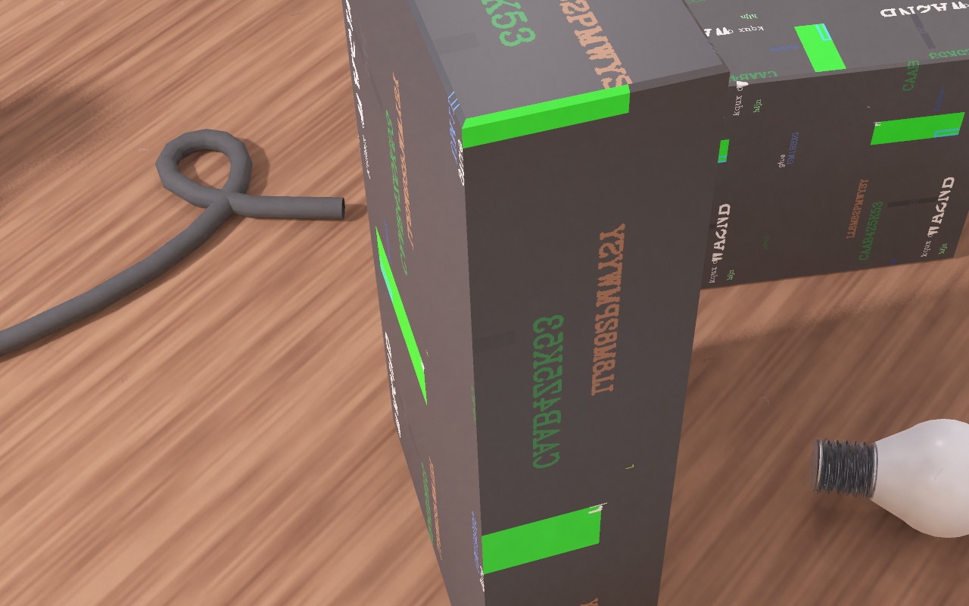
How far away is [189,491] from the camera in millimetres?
356

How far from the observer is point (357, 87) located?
275mm

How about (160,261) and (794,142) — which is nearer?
(794,142)

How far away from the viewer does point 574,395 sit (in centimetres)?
22.6

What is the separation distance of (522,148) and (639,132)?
0.016 m

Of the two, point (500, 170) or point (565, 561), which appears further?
point (565, 561)

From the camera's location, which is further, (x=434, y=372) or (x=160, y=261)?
(x=160, y=261)

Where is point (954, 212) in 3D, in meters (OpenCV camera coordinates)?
(0.131, -0.025, 0.388)

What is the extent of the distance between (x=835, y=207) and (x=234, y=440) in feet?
0.568

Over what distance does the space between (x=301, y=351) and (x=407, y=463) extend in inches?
1.98

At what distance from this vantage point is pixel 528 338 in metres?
0.212

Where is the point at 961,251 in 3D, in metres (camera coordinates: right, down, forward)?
(0.139, -0.015, 0.405)

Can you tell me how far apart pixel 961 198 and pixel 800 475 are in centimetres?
9.3

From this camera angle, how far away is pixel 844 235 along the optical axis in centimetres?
38.8

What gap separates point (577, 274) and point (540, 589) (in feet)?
0.290

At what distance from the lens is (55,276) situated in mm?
407

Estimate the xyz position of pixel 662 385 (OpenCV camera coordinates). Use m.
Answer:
(0.029, 0.014, 0.231)

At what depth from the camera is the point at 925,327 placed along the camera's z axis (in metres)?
0.386

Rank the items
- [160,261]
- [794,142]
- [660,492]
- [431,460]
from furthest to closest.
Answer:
[160,261], [794,142], [431,460], [660,492]

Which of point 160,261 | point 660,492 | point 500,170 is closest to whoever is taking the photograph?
point 500,170

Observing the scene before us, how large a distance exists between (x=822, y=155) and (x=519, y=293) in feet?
0.604

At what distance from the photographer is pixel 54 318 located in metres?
0.389

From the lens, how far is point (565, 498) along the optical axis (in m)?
0.248
